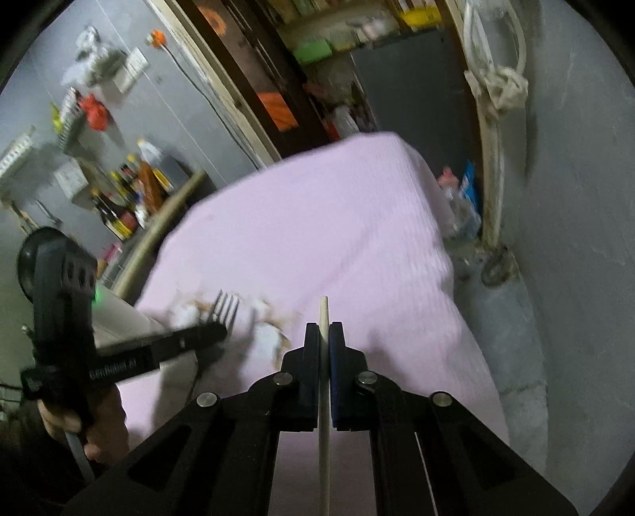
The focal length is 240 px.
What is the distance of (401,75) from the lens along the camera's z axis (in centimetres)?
69.7

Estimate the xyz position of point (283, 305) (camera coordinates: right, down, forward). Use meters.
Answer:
(-0.031, 0.033, 0.211)

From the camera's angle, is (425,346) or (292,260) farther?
(292,260)

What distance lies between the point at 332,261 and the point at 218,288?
5.53 inches

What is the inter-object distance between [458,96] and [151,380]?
1.273m

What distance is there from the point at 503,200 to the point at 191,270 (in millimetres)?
944

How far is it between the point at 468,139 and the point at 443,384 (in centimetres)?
117.5

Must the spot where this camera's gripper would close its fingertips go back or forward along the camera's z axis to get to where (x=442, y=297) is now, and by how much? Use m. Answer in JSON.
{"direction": "forward", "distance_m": 0.024}

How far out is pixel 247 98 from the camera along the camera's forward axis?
24.20 inches

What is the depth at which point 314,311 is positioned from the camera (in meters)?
0.194

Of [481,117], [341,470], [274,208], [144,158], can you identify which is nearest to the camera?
[341,470]

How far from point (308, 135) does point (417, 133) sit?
702mm

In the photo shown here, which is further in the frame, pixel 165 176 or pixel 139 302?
pixel 165 176

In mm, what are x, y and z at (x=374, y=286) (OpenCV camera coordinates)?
(43, 14, 184)

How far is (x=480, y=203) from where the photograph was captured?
841 millimetres

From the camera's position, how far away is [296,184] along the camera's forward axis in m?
0.331

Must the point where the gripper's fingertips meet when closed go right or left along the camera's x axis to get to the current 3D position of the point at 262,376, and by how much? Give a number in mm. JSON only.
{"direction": "left", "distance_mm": 45}

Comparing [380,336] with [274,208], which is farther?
[274,208]

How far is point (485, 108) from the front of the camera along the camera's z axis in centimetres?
40.8

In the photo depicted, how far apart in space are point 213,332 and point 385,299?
13.4 centimetres

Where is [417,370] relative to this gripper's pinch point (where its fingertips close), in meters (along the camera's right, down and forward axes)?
(0.059, 0.026, 0.002)

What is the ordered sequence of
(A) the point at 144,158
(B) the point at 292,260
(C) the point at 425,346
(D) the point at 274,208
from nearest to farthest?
(C) the point at 425,346 → (B) the point at 292,260 → (D) the point at 274,208 → (A) the point at 144,158

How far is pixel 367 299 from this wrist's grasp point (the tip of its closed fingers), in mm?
62

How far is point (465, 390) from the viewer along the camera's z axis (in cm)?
11.2

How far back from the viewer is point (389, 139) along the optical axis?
0.322m

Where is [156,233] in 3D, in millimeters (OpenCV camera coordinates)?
(-458, -99, 574)

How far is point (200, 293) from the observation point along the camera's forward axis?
0.905 ft
